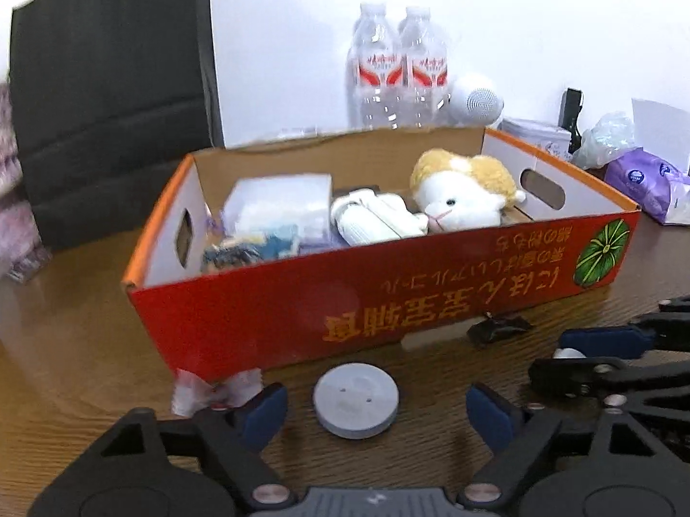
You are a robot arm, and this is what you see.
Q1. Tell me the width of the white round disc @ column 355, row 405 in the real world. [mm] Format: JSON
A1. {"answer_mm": 41}

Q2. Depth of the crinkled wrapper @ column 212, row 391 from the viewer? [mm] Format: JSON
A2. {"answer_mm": 169}

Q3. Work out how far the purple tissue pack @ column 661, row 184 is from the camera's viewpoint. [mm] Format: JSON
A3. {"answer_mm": 350}

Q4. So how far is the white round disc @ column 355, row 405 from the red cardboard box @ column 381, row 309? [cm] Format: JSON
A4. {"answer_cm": 5}

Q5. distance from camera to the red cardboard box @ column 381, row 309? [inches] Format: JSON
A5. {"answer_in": 7}

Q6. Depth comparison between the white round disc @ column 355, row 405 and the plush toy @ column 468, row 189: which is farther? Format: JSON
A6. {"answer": "plush toy"}

